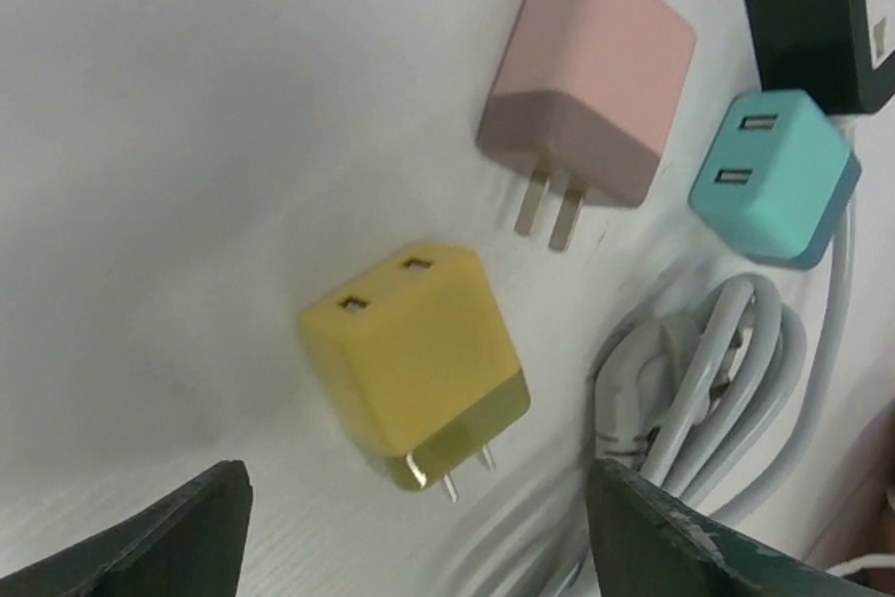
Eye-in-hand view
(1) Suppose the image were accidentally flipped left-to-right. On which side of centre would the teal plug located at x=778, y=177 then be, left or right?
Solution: left
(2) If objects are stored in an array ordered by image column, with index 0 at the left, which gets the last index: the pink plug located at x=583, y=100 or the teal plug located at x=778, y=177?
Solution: the teal plug
